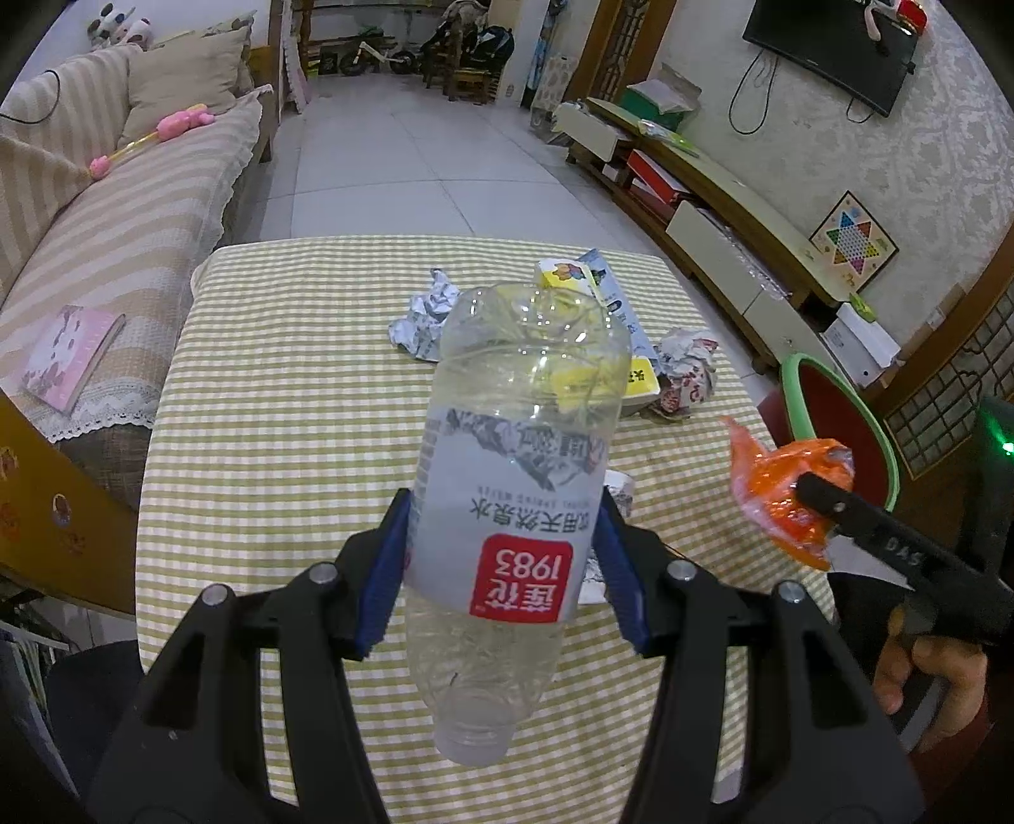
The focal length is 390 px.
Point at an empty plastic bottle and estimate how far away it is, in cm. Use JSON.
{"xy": [507, 482], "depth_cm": 8.9}
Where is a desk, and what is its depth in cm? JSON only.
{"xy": [286, 393], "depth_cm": 24.3}
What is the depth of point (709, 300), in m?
1.307
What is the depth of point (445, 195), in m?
1.303
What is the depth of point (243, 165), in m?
0.673
